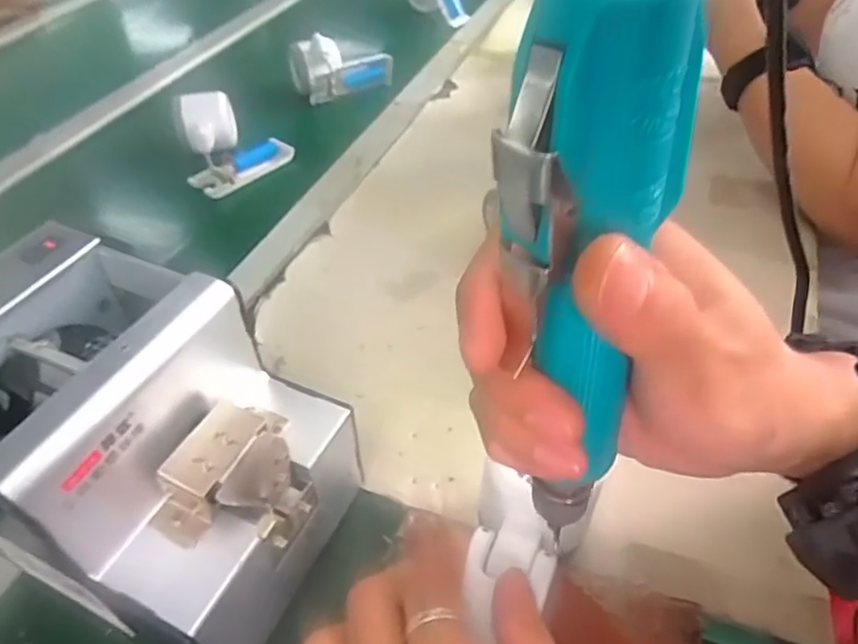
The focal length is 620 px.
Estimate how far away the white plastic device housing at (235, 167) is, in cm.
62.4
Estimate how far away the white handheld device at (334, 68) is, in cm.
72.5
